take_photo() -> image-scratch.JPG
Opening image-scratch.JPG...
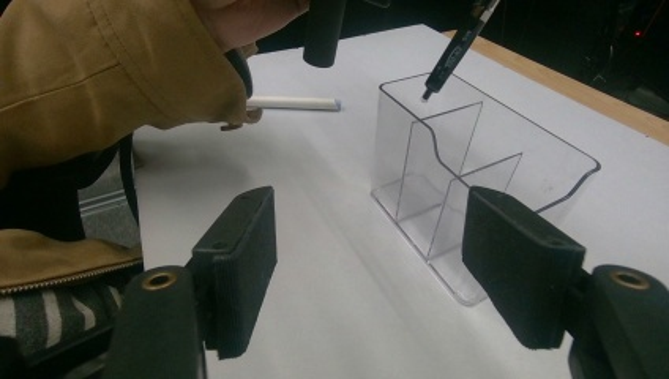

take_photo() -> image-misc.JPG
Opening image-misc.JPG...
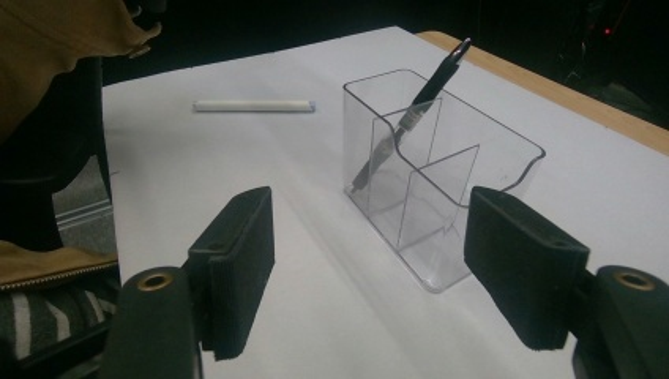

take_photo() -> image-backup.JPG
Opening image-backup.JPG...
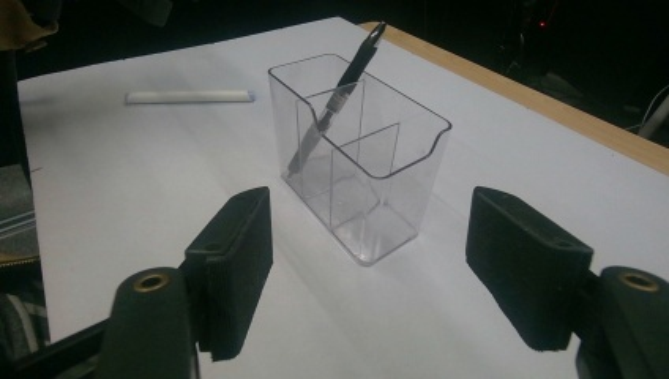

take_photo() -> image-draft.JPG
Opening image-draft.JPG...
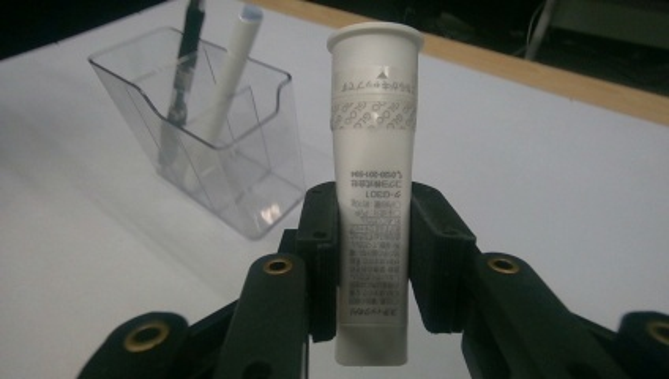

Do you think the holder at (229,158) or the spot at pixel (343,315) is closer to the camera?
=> spot at pixel (343,315)
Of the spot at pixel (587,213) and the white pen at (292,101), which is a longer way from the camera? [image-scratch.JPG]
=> white pen at (292,101)
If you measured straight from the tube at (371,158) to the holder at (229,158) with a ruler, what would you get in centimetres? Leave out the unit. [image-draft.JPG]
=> 12.7
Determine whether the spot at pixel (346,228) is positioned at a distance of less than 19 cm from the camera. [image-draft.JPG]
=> yes
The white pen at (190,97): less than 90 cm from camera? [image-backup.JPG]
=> yes
